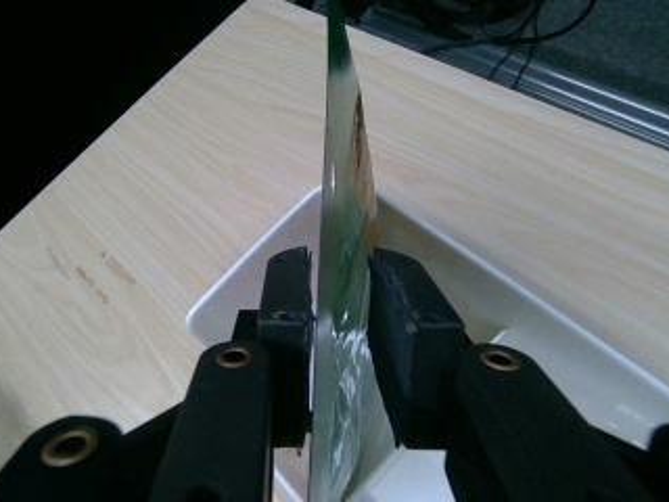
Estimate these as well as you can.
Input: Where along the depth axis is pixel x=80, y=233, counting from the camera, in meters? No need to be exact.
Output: approx. 0.39 m
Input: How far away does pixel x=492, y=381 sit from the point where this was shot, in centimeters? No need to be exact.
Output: approx. 6 cm
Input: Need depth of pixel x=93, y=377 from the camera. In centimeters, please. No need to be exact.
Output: approx. 33 cm
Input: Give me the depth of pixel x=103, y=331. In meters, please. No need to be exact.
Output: approx. 0.34 m
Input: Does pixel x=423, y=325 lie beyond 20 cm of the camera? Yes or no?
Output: no
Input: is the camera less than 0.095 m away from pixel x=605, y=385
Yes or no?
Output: no
